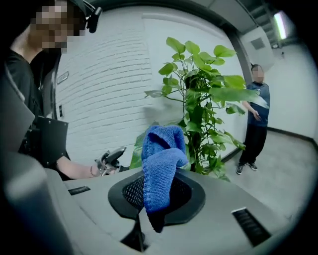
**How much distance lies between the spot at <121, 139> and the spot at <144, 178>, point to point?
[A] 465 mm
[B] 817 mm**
[B] 817 mm

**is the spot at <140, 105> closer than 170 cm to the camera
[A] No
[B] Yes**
[B] Yes

